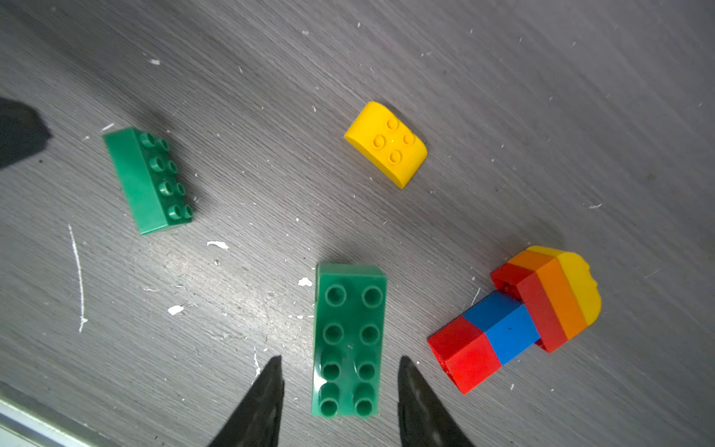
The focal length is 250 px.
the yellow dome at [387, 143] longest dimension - 5.9 cm.
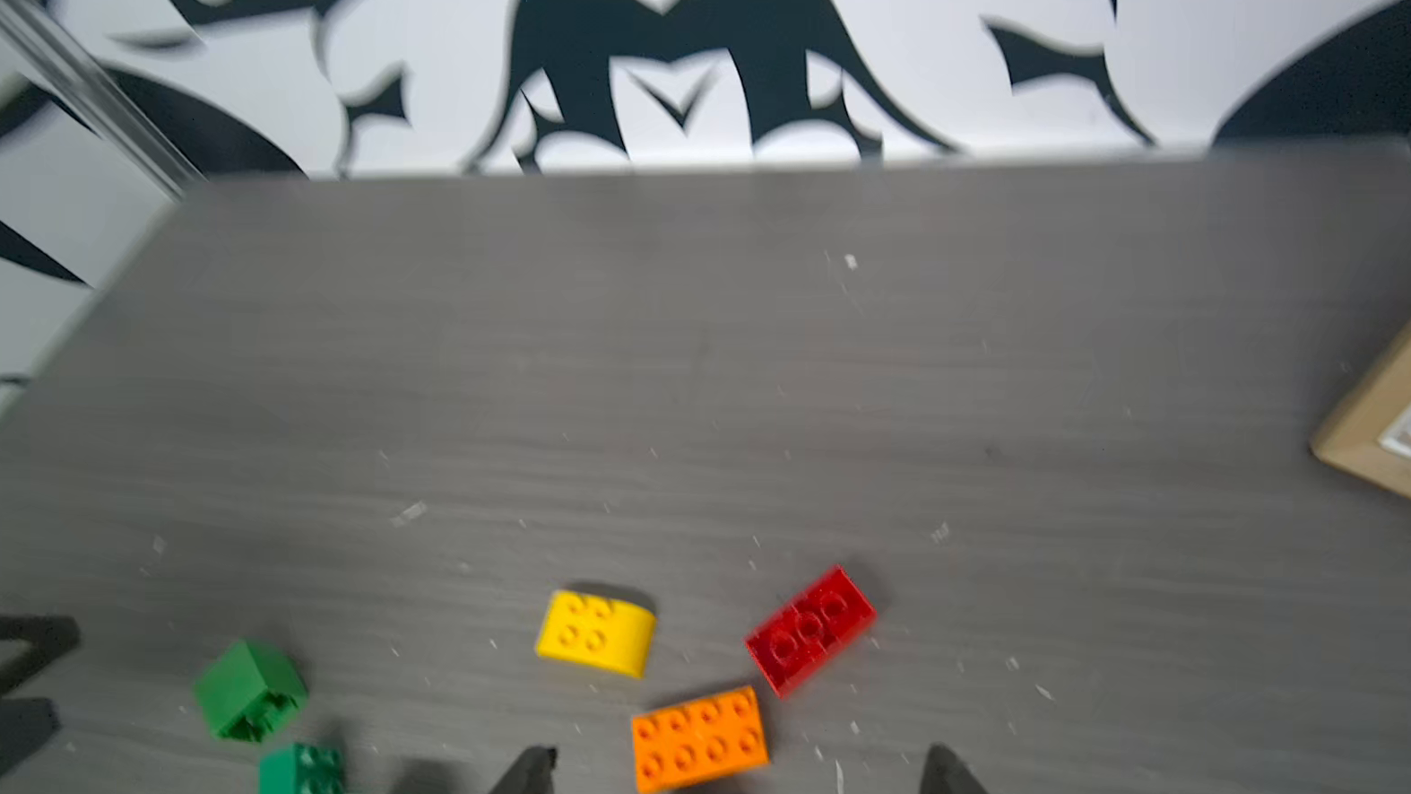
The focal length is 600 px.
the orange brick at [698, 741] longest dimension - 6.2 cm.
